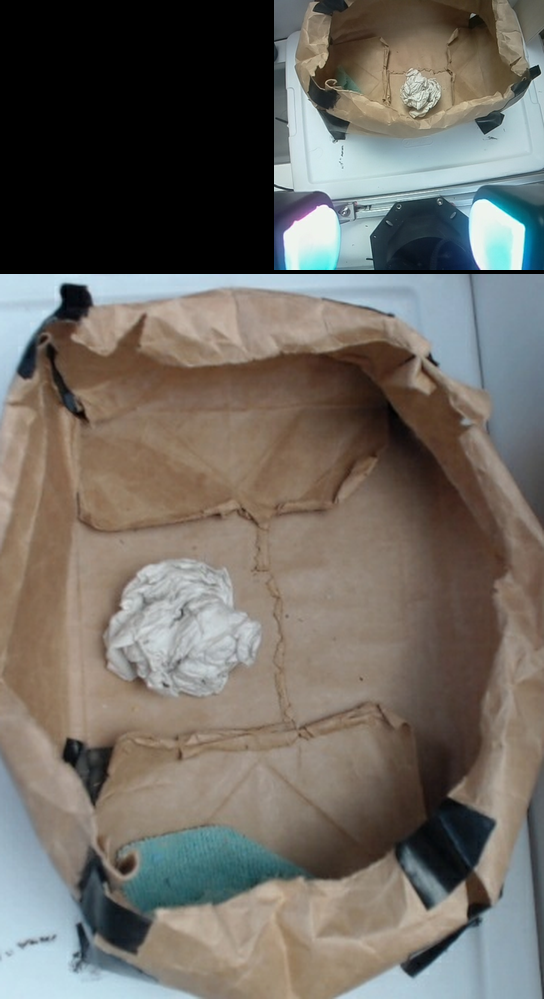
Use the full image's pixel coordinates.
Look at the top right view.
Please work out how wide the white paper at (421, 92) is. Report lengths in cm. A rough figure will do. 6 cm
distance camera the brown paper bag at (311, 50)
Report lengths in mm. 199 mm
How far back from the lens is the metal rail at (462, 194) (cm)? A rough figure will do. 29 cm
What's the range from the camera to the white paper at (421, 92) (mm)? 267 mm
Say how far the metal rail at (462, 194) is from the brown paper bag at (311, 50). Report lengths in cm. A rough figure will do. 28 cm
